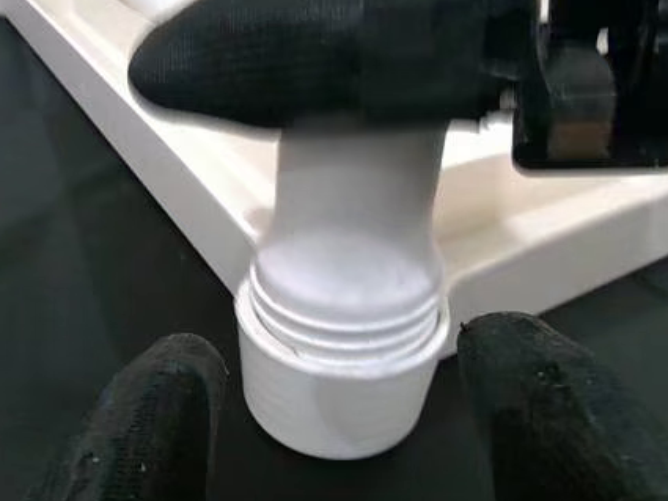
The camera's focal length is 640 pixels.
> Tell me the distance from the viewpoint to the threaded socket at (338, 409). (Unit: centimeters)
16.6cm
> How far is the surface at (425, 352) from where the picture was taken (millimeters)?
166mm
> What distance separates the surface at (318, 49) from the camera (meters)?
0.111m
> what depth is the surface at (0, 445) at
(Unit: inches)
7.1in
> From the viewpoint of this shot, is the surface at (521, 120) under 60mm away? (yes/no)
No
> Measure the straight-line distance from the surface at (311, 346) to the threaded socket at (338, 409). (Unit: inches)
0.8in
